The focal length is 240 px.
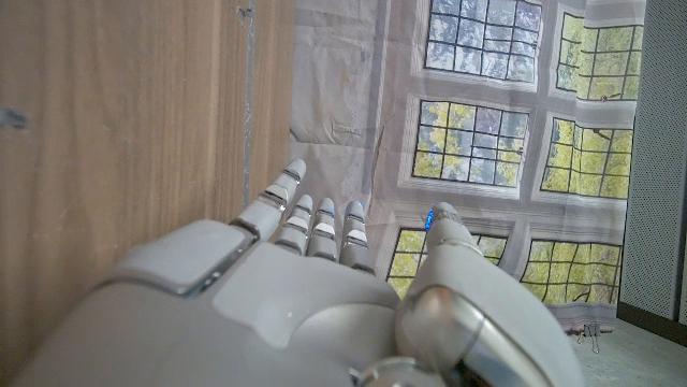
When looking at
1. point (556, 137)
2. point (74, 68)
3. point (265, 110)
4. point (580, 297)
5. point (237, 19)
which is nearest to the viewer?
point (74, 68)

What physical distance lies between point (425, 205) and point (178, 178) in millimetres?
503

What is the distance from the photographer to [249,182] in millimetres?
289

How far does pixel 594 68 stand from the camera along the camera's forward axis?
61.1 cm

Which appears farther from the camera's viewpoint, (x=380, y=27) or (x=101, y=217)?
(x=380, y=27)

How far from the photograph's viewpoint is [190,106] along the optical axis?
165 millimetres

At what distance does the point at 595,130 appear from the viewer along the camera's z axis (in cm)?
62.3

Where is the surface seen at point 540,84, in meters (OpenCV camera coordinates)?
(0.457, -0.257, 0.565)

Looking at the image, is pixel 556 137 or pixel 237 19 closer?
pixel 237 19

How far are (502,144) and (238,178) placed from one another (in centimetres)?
58.4

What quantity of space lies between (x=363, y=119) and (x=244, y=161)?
0.336m

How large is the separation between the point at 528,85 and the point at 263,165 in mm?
623

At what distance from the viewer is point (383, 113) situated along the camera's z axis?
0.538 meters

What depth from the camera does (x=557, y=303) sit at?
0.630 metres

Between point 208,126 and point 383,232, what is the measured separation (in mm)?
430

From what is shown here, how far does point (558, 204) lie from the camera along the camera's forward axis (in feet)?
1.965

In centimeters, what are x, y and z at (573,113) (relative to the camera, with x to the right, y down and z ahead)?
(55.7, -20.1, 58.8)

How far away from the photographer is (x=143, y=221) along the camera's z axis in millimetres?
128

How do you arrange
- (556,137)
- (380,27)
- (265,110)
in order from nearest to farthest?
(265,110) < (380,27) < (556,137)

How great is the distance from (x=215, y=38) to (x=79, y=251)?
170mm

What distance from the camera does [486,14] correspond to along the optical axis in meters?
0.539

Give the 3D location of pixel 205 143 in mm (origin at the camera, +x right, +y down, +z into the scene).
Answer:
(-110, -42, 185)

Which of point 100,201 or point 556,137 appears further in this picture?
point 556,137
